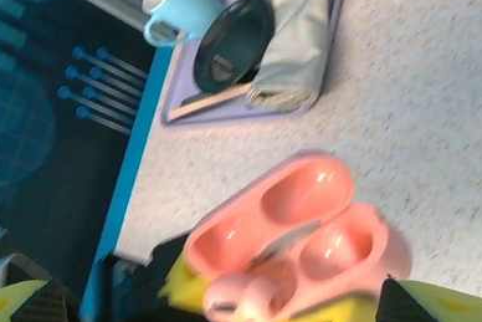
Question: Is the salmon-pink charging case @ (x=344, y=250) right of the gripper or left of it?
Answer: right

Question: What is the projected distance from the fingertips to the salmon-pink charging case along the approach direction, in cm? Just the number.
Answer: 4.5

